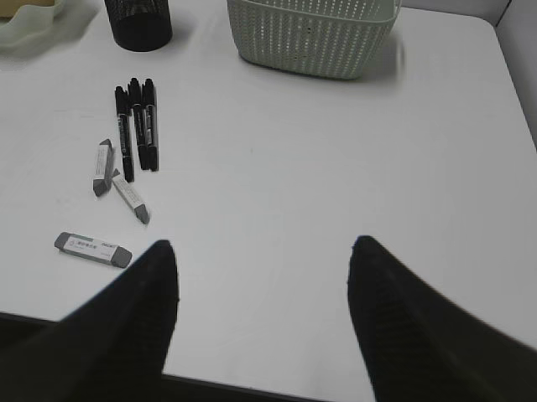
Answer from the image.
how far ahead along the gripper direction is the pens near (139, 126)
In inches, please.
Approximately 13.1 inches.

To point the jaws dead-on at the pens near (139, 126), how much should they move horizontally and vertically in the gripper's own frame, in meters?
Left: 0.129 meters, down: 0.051 meters.

